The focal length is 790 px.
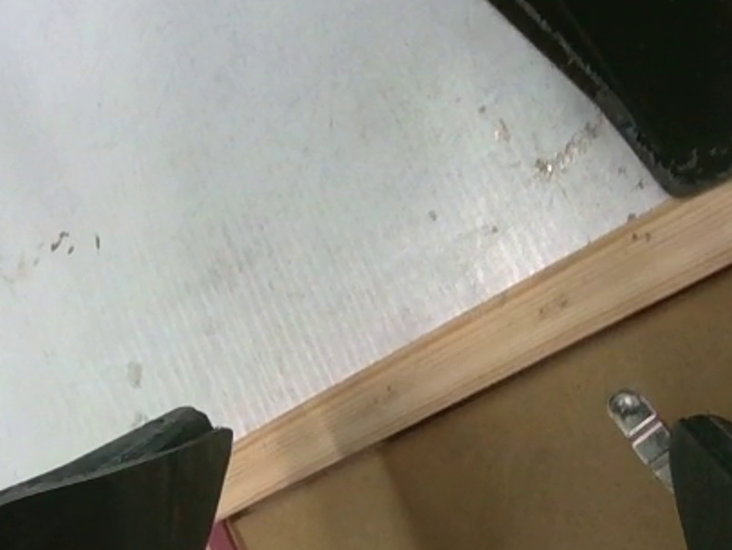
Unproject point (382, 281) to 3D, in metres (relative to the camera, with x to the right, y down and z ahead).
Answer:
(0.004, 0.002, 0.191)

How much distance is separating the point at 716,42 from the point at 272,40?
0.127 meters

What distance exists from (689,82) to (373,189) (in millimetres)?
93

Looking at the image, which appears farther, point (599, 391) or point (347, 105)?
point (347, 105)

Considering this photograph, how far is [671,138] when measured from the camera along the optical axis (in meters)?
0.120

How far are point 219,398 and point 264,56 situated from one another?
0.091m

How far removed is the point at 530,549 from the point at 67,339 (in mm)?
155

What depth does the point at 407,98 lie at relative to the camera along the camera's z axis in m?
0.187

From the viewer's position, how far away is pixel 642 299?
0.150 metres

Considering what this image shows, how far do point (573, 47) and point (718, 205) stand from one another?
0.176 ft

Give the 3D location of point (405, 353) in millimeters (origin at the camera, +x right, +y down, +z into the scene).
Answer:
(9, 18, 178)

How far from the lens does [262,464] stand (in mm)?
200

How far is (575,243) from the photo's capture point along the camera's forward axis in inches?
6.54

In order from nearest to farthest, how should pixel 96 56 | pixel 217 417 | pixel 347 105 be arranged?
pixel 347 105 → pixel 217 417 → pixel 96 56

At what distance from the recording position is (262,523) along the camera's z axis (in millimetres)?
203

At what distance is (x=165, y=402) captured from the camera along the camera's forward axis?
0.228 metres

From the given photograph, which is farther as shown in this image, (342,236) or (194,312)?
(194,312)

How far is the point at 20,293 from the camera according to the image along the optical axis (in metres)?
0.258

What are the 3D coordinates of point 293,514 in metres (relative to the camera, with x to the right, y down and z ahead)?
(-0.018, 0.061, 0.199)

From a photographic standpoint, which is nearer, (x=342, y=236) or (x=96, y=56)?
(x=342, y=236)

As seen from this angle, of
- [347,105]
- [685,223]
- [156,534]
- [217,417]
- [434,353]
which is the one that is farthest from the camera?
[217,417]

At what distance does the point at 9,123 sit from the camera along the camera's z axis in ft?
0.850

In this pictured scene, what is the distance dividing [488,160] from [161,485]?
0.098m
